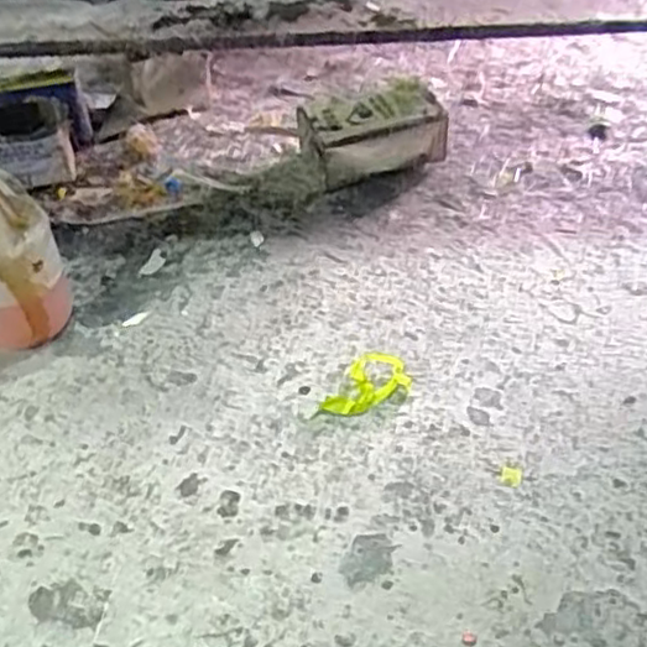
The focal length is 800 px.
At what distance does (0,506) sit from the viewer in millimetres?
971

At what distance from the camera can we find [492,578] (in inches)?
35.43

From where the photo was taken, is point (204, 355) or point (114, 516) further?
point (204, 355)

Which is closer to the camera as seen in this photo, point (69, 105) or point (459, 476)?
point (459, 476)

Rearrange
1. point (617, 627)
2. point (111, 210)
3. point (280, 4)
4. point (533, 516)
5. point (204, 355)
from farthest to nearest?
point (280, 4)
point (111, 210)
point (204, 355)
point (533, 516)
point (617, 627)

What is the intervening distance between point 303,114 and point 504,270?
483mm

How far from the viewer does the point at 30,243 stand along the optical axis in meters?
1.093

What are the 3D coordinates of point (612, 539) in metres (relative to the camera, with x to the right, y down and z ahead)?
(0.337, 0.253, 0.931)

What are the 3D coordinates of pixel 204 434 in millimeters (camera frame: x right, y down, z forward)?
(-158, 148, 1056)

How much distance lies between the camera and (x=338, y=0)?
199.7cm

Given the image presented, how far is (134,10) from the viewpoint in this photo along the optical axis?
2.049 m

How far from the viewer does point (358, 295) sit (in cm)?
126.0

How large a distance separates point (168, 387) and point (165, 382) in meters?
0.010

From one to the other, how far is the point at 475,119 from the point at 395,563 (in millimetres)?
1001

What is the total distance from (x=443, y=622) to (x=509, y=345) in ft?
1.462

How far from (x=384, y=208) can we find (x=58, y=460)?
70.4 cm

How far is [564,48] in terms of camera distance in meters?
1.762

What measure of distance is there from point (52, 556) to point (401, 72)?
128.6 centimetres

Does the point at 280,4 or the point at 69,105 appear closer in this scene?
the point at 69,105

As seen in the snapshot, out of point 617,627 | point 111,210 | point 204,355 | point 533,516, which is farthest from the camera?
point 111,210

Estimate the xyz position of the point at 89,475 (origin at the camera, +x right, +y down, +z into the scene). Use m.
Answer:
(-0.296, 0.193, 1.004)

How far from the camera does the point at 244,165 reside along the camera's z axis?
1516mm

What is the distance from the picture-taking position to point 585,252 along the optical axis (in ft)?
4.336
